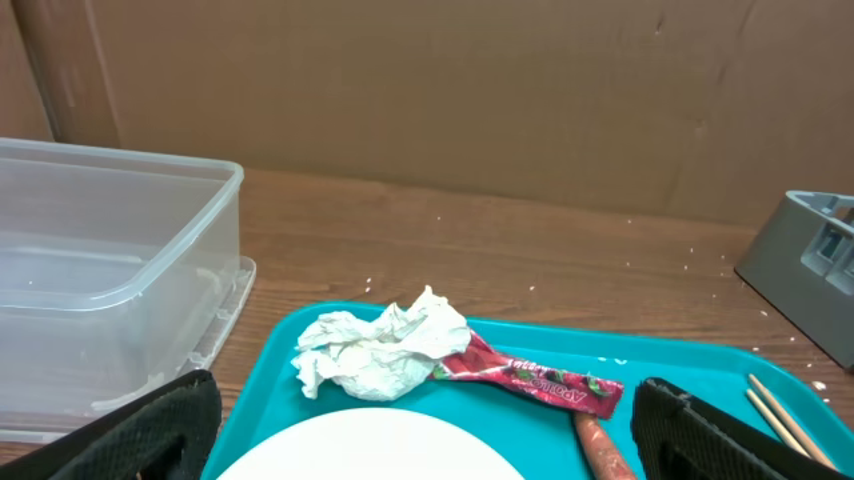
Prompt: What's the remaining forward stroke to the red wrapper near (577,392)? Answer in a sentence.
Response: The red wrapper near (577,392) is 141 mm ahead.

Prompt: Estimate how far the red wrapper near (577,392) sits to the left or right of the gripper tips. Answer in a sentence.
Response: It's 98 mm to the right.

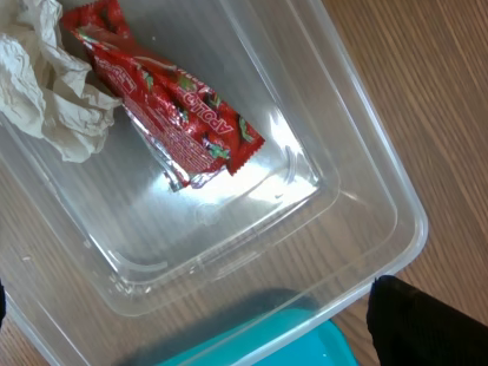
Prompt: What's the remaining forward stroke to the red wrapper near (203,141)? Answer in a sentence.
Response: The red wrapper near (203,141) is 135 mm ahead.

Prompt: Estimate how far the red wrapper near (203,141) sits to the left or right of the gripper tips. Answer in a sentence.
Response: It's 9 mm to the right.

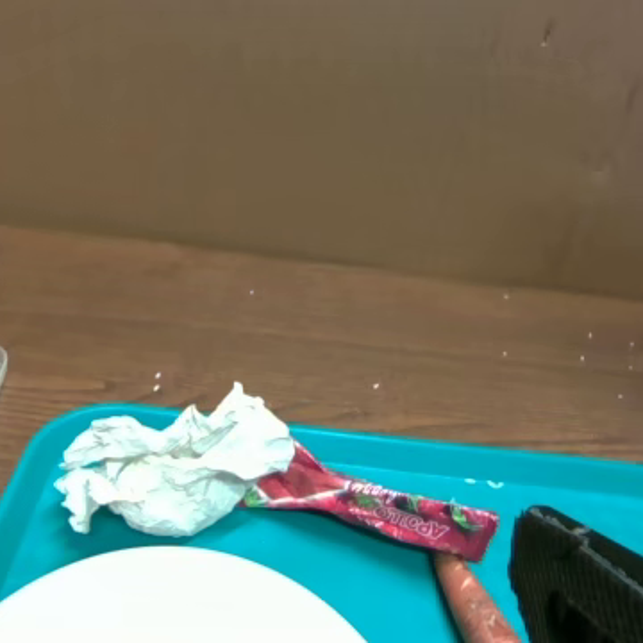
Prompt: What's the remaining forward stroke to the red wrapper near (440,526)? Answer in a sentence.
Response: The red wrapper near (440,526) is 141 mm ahead.

Prompt: Estimate how far the red wrapper near (440,526) sits to the left or right of the gripper tips. Answer in a sentence.
Response: It's 100 mm to the right.

